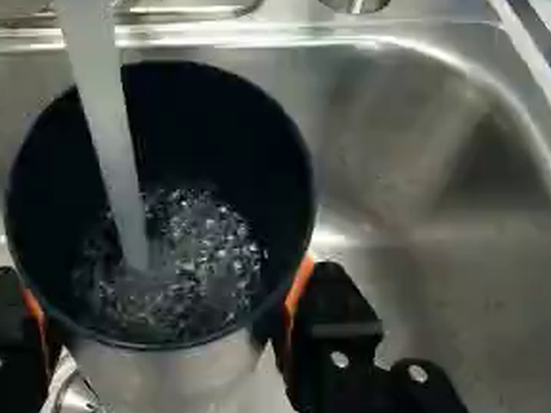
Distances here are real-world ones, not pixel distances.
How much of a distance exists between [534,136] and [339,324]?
19.2 centimetres

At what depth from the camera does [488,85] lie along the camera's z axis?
0.282m

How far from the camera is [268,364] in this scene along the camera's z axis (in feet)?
1.261

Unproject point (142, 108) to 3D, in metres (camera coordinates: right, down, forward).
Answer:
(-0.043, -0.032, 0.141)

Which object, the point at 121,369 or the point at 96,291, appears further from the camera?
the point at 96,291

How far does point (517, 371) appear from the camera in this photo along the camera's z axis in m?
0.273

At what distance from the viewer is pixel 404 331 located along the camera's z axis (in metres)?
0.371

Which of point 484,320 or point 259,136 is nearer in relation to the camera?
point 259,136

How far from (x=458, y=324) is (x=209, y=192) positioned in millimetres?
210

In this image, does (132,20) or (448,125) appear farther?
(448,125)

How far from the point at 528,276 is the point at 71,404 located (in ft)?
1.053

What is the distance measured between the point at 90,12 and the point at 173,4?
21.7 centimetres

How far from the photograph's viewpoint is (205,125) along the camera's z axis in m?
0.148

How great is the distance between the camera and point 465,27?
0.300 meters

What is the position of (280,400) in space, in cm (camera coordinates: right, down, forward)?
(0.0, 14.9, 37.5)

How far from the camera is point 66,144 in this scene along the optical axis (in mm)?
129

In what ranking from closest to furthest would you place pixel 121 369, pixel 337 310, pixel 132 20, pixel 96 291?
pixel 121 369, pixel 337 310, pixel 96 291, pixel 132 20

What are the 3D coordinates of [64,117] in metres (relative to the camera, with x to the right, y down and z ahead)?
(-0.062, -0.026, 0.123)

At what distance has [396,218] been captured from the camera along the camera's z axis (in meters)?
0.358

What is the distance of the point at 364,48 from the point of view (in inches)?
11.43

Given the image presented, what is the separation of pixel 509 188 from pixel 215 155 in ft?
0.593

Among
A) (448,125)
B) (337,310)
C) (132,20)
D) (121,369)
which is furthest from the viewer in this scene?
(448,125)

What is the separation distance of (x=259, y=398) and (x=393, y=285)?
0.442 feet
